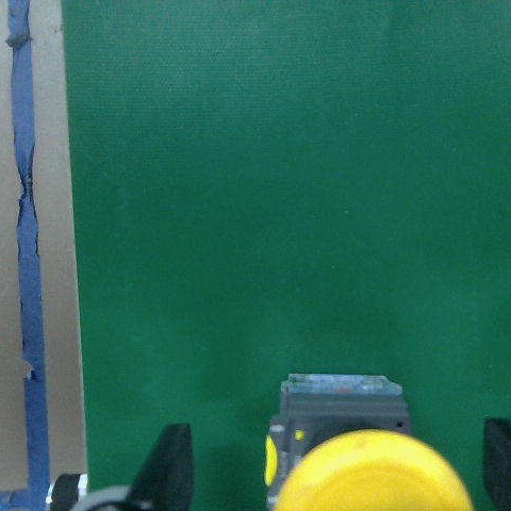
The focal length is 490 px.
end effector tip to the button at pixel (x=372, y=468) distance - 4 centimetres
